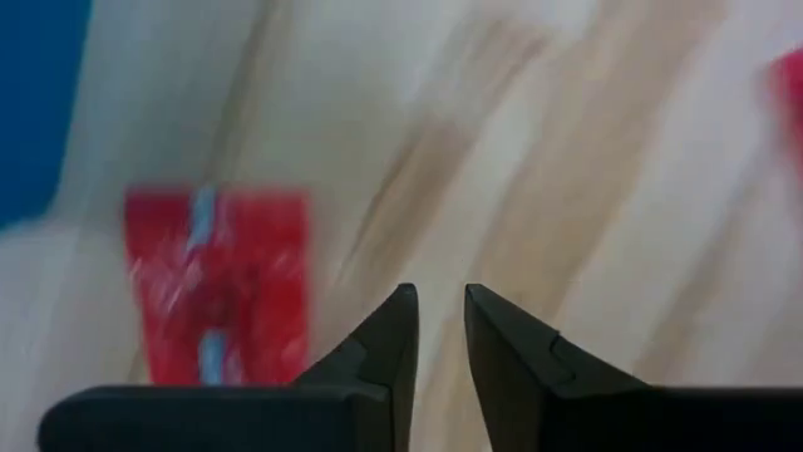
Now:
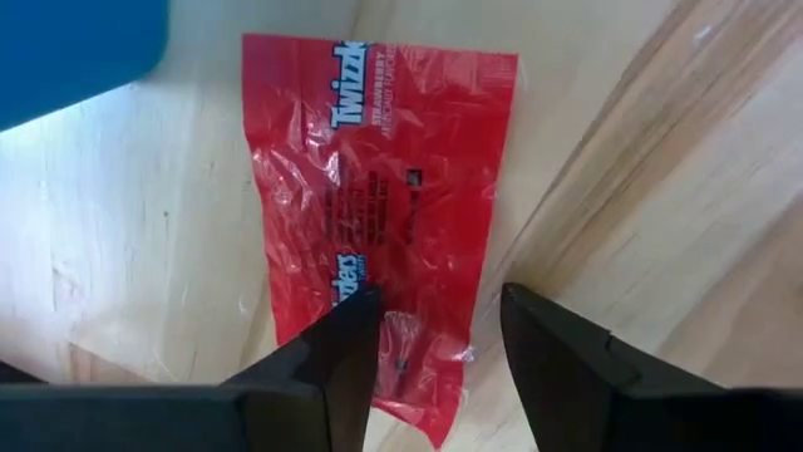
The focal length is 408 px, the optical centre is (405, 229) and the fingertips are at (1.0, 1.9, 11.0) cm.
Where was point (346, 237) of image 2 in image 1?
[205, 319]
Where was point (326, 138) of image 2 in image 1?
[188, 253]
